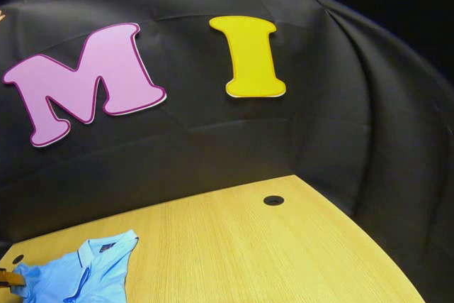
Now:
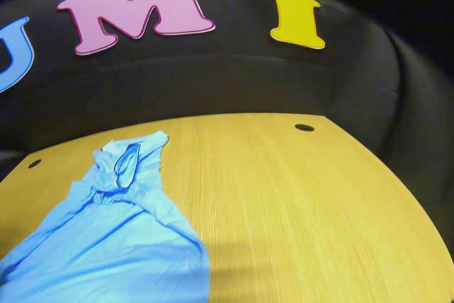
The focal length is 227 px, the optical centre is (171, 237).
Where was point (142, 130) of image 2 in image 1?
[115, 226]
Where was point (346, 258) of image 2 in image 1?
out of view
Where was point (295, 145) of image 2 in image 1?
[262, 225]
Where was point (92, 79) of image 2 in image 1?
[56, 174]
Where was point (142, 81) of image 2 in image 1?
[104, 173]
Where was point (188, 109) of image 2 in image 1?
[155, 195]
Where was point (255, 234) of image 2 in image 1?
out of view
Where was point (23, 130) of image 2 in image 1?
[3, 223]
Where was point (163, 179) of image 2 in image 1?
[133, 296]
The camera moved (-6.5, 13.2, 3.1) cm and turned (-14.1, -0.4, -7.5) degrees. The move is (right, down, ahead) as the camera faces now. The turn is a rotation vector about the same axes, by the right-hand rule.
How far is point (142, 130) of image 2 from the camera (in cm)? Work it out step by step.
Match in image 1: (115, 226)
Lens distortion: too large to triangulate
Depth ~ 61.6 cm
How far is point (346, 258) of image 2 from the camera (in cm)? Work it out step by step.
Match in image 1: out of view, so can't triangulate
Depth ~ 21.2 cm
